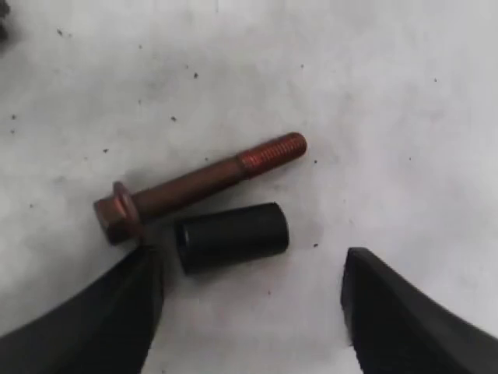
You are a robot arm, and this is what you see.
(1) How far does the sleeve extend at its longest?
Solution: About 0.037 m
(2) Judging by the image, how wide do you think the sleeve is?
Solution: About 0.017 m
(3) What's the z-distance of the sleeve from the camera?
Solution: About 0.121 m
(4) depth from camera for the worktop
Solution: About 0.166 m
